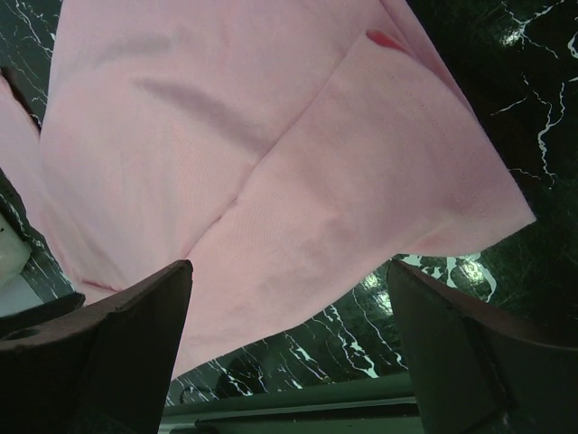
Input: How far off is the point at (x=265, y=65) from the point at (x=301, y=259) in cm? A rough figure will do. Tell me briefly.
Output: 13 centimeters
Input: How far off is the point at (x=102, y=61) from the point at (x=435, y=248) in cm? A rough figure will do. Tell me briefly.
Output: 30 centimeters
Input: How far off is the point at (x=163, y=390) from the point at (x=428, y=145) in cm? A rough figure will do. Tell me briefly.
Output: 15 centimeters
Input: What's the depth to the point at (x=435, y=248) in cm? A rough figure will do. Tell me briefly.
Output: 18 centimeters or so.
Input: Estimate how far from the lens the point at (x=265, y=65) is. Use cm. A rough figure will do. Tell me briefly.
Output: 22 centimeters.
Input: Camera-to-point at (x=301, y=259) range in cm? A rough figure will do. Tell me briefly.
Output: Depth: 26 centimeters.
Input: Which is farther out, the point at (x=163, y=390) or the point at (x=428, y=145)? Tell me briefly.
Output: It would be the point at (x=428, y=145).
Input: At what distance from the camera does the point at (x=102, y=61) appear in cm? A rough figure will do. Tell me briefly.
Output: Approximately 30 centimeters.
